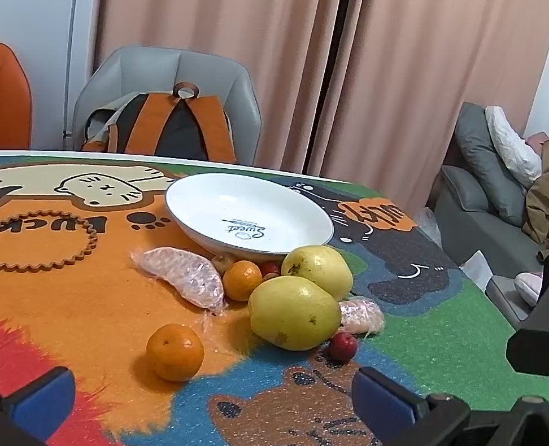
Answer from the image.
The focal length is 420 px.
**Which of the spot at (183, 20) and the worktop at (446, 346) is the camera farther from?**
The spot at (183, 20).

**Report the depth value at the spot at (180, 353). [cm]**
~28.2 centimetres.

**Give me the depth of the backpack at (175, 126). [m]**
~0.939 metres.

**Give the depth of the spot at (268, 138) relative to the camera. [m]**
~1.890 metres.

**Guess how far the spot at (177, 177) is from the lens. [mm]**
~644 millimetres.

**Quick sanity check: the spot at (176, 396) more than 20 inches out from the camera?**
No.

